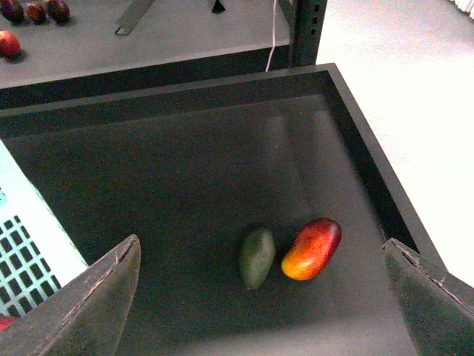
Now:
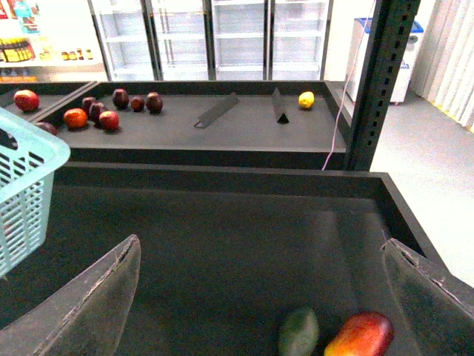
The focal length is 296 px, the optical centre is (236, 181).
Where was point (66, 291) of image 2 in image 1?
on the gripper
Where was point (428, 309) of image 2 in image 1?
on the gripper
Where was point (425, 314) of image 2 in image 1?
on the gripper
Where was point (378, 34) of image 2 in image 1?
out of view
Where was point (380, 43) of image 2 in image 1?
out of view
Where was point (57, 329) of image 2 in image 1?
on the gripper
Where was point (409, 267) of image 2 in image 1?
on the gripper
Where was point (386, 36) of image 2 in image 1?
out of view
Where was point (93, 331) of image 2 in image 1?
on the gripper
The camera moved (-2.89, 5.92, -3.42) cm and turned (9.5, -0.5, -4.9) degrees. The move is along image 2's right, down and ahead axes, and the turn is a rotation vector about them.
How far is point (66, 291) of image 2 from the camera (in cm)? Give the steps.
Same point in image 1: it moves with the camera, so can't triangulate
Depth ≈ 7.2 cm
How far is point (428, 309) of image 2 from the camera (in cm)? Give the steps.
Same point in image 1: it moves with the camera, so can't triangulate
Depth ≈ 7.9 cm
